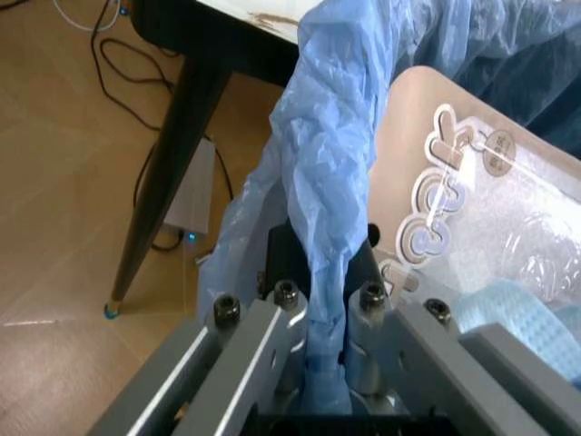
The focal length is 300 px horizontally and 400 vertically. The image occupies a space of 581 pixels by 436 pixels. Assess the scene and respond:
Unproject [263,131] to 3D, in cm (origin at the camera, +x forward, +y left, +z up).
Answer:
(114.7, 9.5, 26.3)

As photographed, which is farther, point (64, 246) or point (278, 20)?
point (64, 246)

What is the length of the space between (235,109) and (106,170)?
1.554 feet

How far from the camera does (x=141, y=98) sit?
3.062 ft

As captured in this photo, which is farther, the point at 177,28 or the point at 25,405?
the point at 25,405

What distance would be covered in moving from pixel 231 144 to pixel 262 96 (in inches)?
9.77

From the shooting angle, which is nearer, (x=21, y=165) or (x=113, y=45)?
(x=21, y=165)

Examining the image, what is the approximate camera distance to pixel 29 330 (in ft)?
2.116

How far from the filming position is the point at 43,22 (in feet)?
2.752

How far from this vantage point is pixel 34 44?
813 millimetres

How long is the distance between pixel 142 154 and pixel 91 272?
0.295 m

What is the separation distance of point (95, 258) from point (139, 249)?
337mm

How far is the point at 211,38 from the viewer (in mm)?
180

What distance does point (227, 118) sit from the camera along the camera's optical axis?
3.545ft

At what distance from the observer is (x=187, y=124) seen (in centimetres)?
31.8

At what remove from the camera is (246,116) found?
112.7 centimetres

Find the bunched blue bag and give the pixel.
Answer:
[331, 182]

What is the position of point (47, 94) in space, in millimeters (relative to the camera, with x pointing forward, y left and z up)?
(794, 658, 260)
